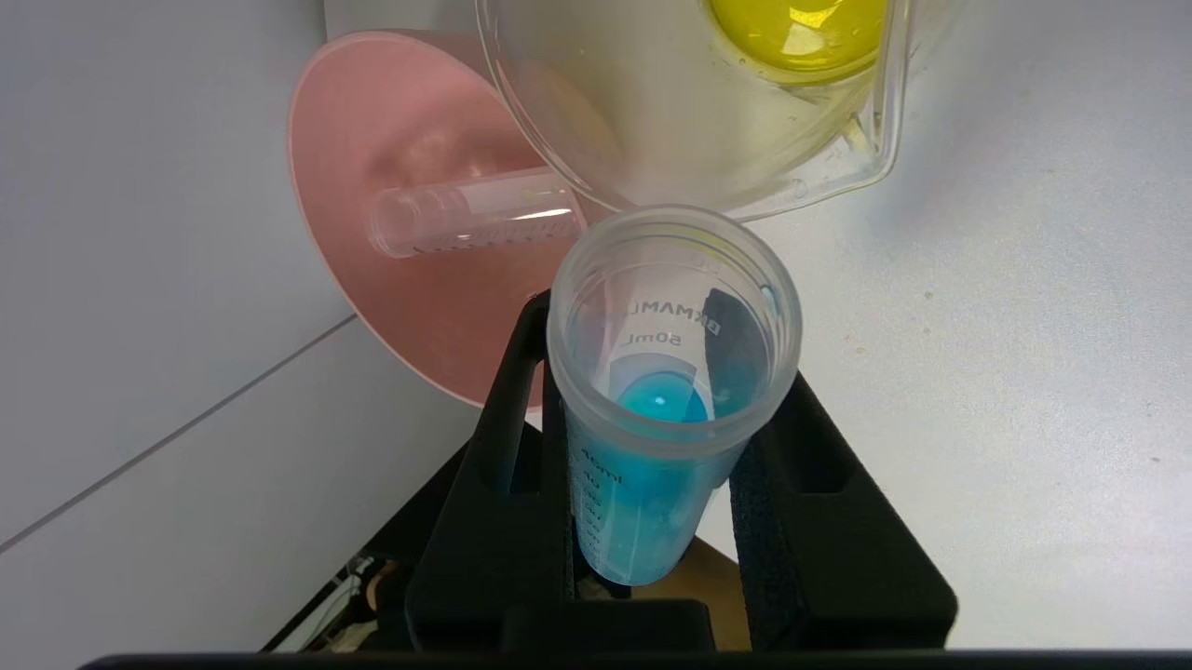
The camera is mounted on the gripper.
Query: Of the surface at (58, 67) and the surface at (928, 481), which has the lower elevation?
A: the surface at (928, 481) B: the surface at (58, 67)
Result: A
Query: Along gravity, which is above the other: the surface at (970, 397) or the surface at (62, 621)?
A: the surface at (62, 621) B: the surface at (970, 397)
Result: A
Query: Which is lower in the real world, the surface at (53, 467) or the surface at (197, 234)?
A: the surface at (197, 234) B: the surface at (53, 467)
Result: A
